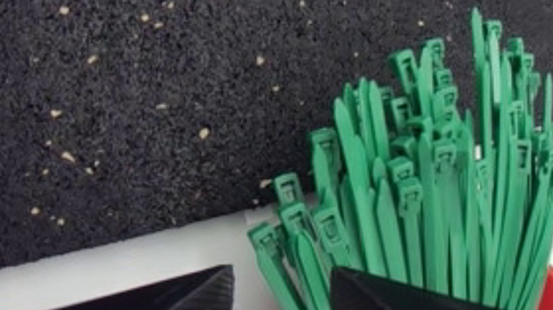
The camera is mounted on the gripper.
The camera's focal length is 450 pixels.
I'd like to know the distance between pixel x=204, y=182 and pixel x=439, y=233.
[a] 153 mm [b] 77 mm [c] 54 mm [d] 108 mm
[d]
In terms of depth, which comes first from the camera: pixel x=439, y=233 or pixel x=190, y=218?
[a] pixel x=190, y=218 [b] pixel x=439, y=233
[b]
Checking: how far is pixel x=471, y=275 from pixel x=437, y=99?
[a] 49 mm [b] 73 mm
[b]
